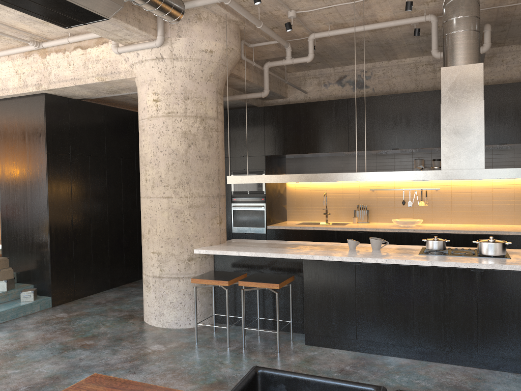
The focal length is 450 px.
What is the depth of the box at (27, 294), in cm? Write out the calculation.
Edges: (20, 295), (36, 295)
True span: about 22.8 cm
Apparent span = 36 - 20 = 16 px
Distance = focal length * true span / apparent span = 450 * 22.8 / 16 = 641.2 cm
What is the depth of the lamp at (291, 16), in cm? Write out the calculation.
Edges: (292, 9), (288, 31)
True span: about 27.4 cm
Apparent span = sqrt((292 - 288)^2 + (31 - 9)^2) = 22 px
Distance = focal length * true span / apparent span = 450 * 27.4 / 22 = 560.5 cm
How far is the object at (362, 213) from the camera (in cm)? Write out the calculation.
Edges: (361, 204), (361, 222)
True span: about 33.4 cm
Apparent span = 222 - 204 = 18 px
Distance = focal length * true span / apparent span = 450 * 33.4 / 18 = 835.0 cm
